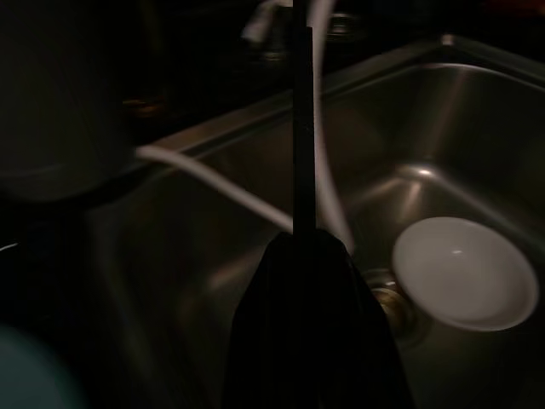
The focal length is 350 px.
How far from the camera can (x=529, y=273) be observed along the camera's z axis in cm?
40.2

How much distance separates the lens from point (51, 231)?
0.232 metres

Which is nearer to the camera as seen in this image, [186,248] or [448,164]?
[186,248]

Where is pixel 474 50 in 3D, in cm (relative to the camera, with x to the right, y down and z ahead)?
(25.3, -19.7, 44.1)

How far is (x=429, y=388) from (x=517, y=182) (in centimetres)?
28.8

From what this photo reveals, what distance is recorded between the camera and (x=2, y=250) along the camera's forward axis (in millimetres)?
217

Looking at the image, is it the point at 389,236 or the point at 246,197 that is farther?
the point at 389,236

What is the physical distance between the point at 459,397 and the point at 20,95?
447 millimetres

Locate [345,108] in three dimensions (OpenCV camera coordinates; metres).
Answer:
(0.080, -0.112, 0.403)

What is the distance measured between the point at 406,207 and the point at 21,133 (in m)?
0.452

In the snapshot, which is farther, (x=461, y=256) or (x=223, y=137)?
(x=461, y=256)

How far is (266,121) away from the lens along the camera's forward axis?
35.0cm

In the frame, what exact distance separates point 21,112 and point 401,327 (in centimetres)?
40.8

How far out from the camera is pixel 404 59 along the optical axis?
0.427 meters

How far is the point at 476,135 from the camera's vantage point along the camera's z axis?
466mm

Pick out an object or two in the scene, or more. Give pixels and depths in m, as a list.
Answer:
- thin dark utensil [302, 127]: 0.095 m
- bowl [463, 272]: 0.425 m

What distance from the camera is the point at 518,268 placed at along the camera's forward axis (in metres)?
0.411

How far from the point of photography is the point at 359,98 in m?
0.406
